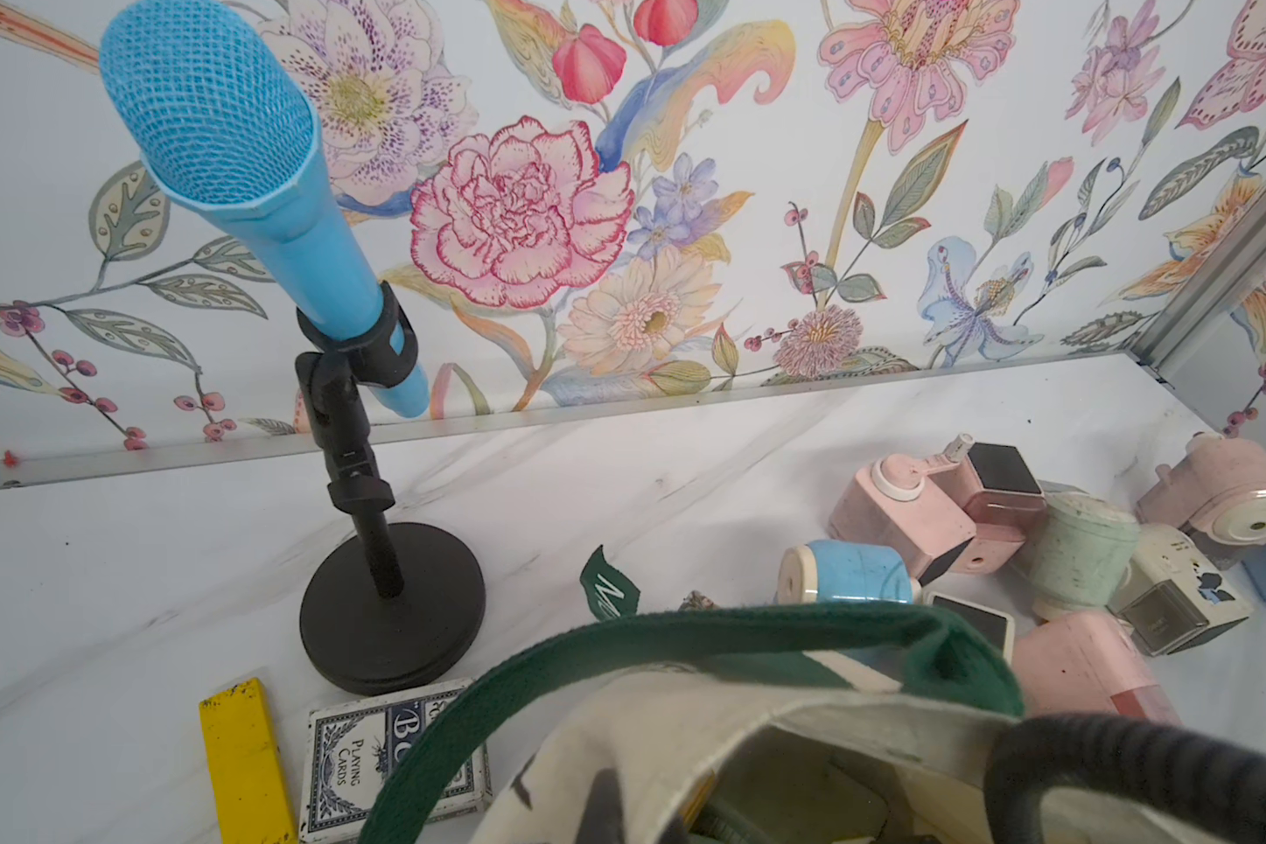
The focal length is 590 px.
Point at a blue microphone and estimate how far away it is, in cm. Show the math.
Pixel: (220, 119)
Endpoints: (193, 211), (316, 115)
Span in pixels = √((316 − 193)² + (211 − 115)²) = 156 px
Actual span ≈ 4.4 cm
Depth = focal length × actual span ÷ span in pixels = 590 × 4.4 ÷ 156 = 16.6 cm
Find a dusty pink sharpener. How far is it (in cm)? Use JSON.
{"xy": [897, 512], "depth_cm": 39.3}
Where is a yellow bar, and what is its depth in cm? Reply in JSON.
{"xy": [255, 815], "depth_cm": 29.4}
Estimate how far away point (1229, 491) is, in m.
0.435
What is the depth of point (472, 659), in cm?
36.7
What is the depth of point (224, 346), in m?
0.424
